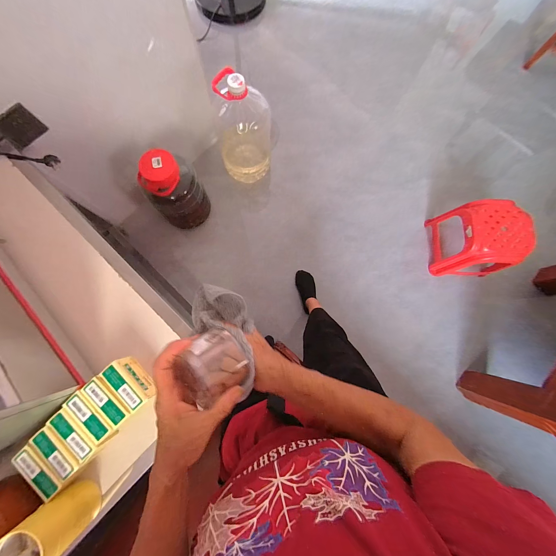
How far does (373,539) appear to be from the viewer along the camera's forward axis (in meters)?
0.184

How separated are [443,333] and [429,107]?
1172 millimetres

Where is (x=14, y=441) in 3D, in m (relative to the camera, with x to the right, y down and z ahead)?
(-0.502, 0.313, 0.470)

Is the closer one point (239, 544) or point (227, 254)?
point (239, 544)

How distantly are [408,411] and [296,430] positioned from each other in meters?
0.155

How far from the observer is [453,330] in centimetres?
110.8

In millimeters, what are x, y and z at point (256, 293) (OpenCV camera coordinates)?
(-102, 71, 1142)

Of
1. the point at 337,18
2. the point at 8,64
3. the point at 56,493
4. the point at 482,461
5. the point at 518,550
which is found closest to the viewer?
the point at 518,550

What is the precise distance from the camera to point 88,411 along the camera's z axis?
0.477 meters

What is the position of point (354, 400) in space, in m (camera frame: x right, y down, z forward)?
(0.098, 0.157, 0.316)

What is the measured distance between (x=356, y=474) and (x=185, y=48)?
3.936 ft

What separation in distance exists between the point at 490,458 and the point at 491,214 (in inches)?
43.78

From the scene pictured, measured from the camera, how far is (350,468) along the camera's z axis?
0.255 m

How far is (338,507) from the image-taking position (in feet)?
0.684

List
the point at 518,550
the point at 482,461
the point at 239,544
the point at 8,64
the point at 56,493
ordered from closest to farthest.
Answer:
the point at 518,550
the point at 239,544
the point at 56,493
the point at 8,64
the point at 482,461

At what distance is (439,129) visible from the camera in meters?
1.288

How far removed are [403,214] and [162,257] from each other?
1175 mm

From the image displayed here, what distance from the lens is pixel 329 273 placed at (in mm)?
1157

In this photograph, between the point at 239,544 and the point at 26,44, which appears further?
the point at 26,44

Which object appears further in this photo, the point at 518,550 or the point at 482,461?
the point at 482,461

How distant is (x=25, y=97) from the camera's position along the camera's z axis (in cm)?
63.8

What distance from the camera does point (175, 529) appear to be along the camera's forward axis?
0.271 m

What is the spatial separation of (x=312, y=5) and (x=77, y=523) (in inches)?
90.61
